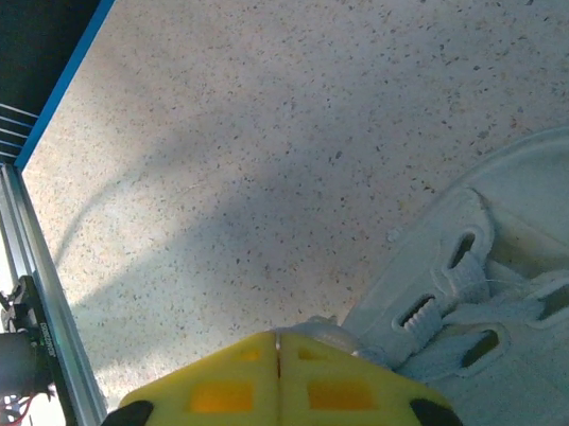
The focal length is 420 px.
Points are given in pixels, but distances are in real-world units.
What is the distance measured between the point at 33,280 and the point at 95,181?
0.151 meters

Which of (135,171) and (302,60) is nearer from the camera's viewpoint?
(302,60)

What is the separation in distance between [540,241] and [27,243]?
0.549 m

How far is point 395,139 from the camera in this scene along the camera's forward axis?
0.812 feet

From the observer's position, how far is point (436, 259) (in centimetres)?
17.1

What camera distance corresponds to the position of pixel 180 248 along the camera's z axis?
34.1 cm

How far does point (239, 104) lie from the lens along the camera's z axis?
0.331 meters

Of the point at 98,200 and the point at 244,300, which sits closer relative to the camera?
the point at 244,300

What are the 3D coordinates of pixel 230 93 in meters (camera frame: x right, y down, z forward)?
(-0.044, -0.098, 0.339)

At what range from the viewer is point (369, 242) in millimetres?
246

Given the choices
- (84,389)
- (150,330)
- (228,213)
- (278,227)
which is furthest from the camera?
(84,389)

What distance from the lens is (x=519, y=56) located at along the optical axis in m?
0.215

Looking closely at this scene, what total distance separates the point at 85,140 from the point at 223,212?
0.250 metres

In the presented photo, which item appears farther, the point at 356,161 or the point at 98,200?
the point at 98,200

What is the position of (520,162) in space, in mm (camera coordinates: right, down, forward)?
(93, -20, 165)

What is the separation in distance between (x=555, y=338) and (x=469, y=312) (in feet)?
0.095

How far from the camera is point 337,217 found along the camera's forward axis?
0.262m

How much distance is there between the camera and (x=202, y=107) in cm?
35.7

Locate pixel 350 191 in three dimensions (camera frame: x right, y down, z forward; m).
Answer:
(0.041, -0.014, 0.260)

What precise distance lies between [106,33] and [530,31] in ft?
1.487

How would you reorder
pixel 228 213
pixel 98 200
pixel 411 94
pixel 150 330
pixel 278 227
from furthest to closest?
pixel 98 200, pixel 150 330, pixel 228 213, pixel 278 227, pixel 411 94

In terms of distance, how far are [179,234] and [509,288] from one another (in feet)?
0.839

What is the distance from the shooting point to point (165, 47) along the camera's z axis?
0.408 m
